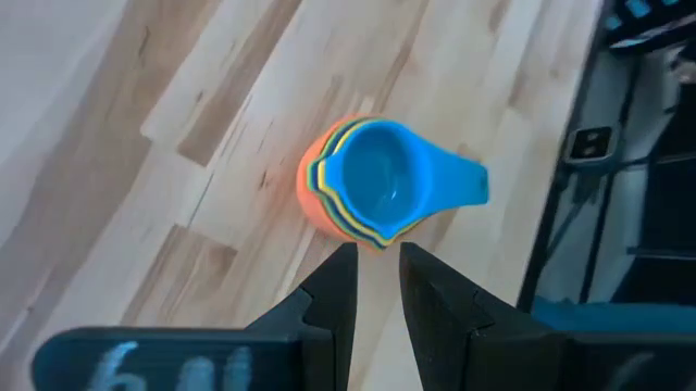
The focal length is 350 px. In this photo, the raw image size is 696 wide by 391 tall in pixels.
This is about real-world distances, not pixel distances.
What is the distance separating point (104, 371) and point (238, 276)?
20.9 cm

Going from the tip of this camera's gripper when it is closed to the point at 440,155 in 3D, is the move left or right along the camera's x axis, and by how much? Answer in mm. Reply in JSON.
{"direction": "right", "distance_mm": 51}

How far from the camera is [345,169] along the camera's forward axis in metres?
0.208

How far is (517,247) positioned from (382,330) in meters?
0.173

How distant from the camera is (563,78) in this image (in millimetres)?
409

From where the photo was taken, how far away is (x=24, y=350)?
18.6 cm

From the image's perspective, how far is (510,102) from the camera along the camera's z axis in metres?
0.366

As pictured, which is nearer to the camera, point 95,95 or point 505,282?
point 95,95

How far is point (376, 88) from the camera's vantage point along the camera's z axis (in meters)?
0.293

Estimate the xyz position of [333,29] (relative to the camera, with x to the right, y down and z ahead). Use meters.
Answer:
(-0.013, -0.134, 0.278)

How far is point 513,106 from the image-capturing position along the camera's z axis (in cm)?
36.8

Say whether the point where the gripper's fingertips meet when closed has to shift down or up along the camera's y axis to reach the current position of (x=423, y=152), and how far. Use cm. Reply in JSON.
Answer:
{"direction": "up", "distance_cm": 4.9}

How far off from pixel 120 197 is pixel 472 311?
216 millimetres

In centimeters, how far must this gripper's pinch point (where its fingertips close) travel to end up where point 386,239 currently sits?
10.5

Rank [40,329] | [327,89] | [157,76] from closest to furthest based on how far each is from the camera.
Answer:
[40,329] < [157,76] < [327,89]

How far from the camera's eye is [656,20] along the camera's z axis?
0.621m

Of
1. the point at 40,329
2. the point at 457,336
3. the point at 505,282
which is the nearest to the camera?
the point at 457,336

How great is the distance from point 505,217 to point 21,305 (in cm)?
37.3

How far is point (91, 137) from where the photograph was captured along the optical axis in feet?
0.668

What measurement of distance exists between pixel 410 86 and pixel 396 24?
55mm

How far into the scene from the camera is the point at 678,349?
3.6cm

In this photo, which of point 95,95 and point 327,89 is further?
point 327,89

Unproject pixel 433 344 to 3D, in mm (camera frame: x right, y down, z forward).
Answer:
(18, 32, 75)

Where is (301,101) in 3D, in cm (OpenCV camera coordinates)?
(-3.6, -7.2, 26.3)

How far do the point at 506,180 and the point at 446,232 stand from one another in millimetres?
95

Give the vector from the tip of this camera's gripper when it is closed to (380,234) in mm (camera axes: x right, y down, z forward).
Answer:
(8, 2, 102)
